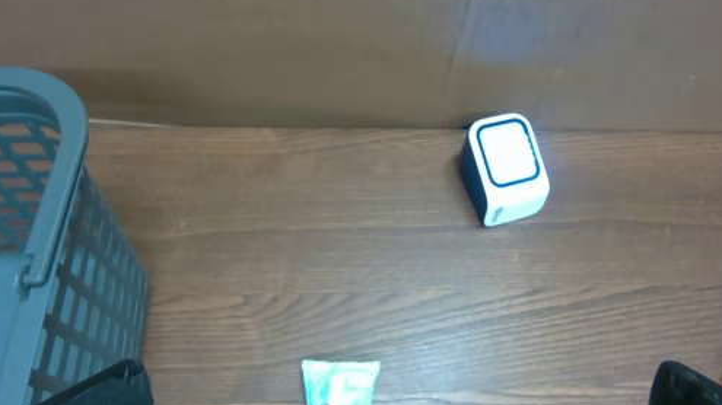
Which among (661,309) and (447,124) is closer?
(661,309)

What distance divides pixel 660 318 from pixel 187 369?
57.7cm

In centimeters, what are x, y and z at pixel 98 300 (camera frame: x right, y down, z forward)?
(-22.1, 8.4, 41.3)

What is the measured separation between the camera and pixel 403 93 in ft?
2.17

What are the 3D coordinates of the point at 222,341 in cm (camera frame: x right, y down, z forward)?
(-15.8, 16.0, 54.9)

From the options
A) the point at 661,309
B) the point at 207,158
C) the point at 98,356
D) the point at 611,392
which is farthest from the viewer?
the point at 207,158

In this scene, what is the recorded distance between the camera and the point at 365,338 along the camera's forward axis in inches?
21.76

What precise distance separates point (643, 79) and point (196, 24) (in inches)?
23.05

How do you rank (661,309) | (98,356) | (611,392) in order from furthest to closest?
(661,309)
(611,392)
(98,356)

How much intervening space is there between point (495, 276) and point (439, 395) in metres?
0.17

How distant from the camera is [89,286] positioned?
396mm

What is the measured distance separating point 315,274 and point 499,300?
0.761 ft

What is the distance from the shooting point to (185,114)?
2.272ft

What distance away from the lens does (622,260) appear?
2.003 feet

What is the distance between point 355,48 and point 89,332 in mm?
415

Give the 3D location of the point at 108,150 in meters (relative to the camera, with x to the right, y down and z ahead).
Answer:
(-0.345, -0.070, 0.677)

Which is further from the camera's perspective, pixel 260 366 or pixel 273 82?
pixel 273 82

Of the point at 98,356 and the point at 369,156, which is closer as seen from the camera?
the point at 98,356

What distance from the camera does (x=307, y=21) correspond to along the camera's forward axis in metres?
0.56

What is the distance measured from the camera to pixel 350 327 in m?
0.56

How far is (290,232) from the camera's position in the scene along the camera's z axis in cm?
62.0

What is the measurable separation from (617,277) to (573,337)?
4.32 inches

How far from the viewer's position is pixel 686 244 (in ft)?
2.05
